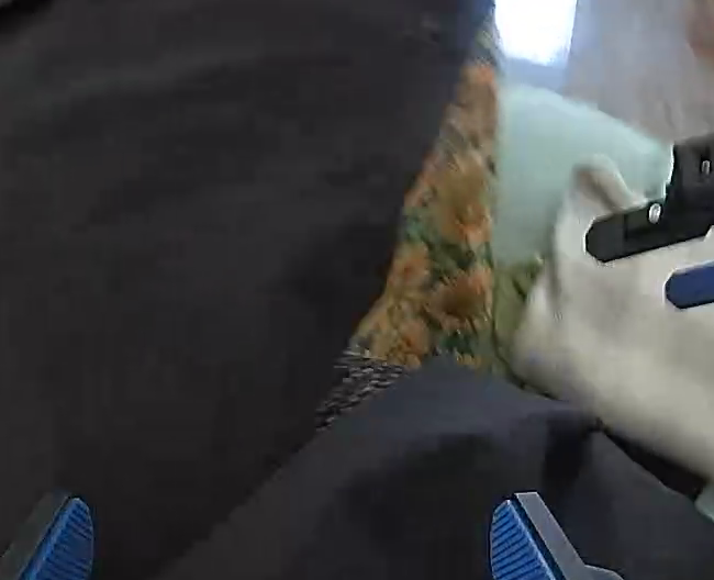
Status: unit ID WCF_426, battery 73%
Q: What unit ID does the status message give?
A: The unit ID is WCF_426.
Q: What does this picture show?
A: A blurry close view of large dark fabric beside an orange floral cloth, a pale green surface and a whitish object, with black and blue gripper parts at the bottom and right.
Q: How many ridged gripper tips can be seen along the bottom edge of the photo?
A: There are two ridged gripper tips along the bottom edge.
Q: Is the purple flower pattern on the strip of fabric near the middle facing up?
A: The flowers on that fabric are orange, not purple, and they can be seen from above.
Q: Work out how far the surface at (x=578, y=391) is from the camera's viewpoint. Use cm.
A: 51.1 cm
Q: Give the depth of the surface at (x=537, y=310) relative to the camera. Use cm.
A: 54.6 cm
